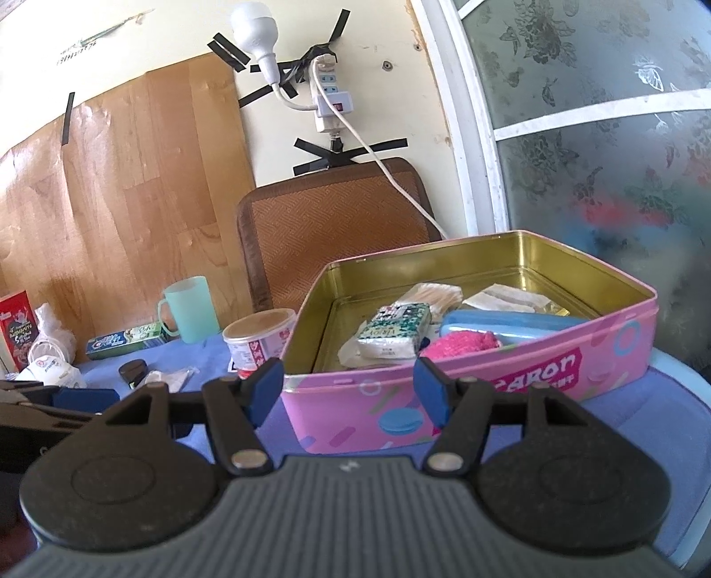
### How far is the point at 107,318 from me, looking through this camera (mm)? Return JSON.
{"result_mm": 557}

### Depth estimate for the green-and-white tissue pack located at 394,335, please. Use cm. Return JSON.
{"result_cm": 28.3}

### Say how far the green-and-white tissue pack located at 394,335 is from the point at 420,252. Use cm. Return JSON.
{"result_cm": 21.4}

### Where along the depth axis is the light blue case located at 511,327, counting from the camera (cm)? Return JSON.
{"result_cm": 22.7}

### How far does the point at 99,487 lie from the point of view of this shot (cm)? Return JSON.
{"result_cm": 3.7}

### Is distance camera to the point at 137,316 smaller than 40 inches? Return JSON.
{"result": true}

